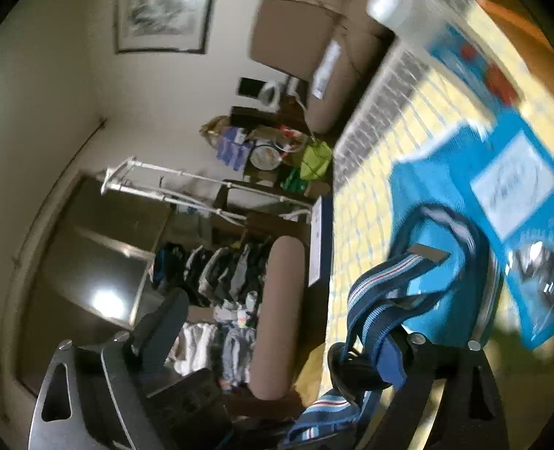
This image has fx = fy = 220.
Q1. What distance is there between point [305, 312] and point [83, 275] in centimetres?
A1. ~176.1 centimeters.

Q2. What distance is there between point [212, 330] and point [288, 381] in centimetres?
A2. ~37.2 centimeters.

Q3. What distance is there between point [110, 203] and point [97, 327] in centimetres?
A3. ~109.6 centimeters.

